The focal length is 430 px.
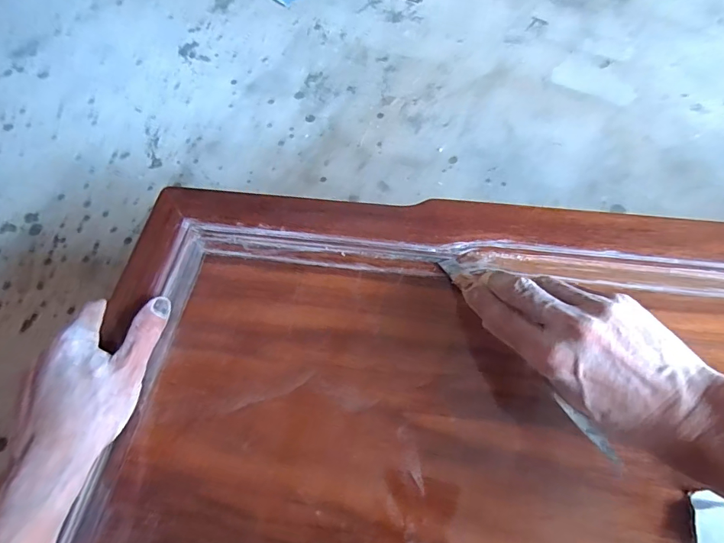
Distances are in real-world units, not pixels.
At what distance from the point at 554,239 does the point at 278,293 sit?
0.791ft

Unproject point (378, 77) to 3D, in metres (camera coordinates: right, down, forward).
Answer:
(0.032, -0.371, 0.812)

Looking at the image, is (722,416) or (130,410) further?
(130,410)

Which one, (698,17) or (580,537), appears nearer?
(580,537)

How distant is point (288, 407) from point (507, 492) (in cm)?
16.1

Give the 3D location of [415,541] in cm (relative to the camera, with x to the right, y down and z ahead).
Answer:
(3.4, 17.3, 28.0)

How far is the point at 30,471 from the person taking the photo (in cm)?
26.5

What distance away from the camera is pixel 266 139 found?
2.485 feet

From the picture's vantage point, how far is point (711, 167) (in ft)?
2.20

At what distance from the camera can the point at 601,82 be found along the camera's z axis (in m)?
0.77

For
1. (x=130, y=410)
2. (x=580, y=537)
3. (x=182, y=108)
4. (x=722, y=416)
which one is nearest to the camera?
(x=722, y=416)

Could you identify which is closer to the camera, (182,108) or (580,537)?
(580,537)

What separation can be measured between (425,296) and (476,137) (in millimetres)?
490

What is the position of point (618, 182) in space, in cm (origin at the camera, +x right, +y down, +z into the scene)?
(40.5, -14.1, 66.5)

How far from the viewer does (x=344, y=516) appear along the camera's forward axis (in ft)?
0.95

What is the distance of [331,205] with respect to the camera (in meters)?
0.40

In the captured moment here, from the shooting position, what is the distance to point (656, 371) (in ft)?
0.78

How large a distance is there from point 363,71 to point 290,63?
0.487ft

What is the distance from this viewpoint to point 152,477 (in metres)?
0.31

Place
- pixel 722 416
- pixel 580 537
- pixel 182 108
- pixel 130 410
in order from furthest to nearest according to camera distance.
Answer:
pixel 182 108, pixel 130 410, pixel 580 537, pixel 722 416

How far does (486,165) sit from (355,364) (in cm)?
50.5

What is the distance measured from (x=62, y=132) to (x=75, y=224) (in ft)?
0.65

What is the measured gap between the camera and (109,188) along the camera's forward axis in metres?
0.73
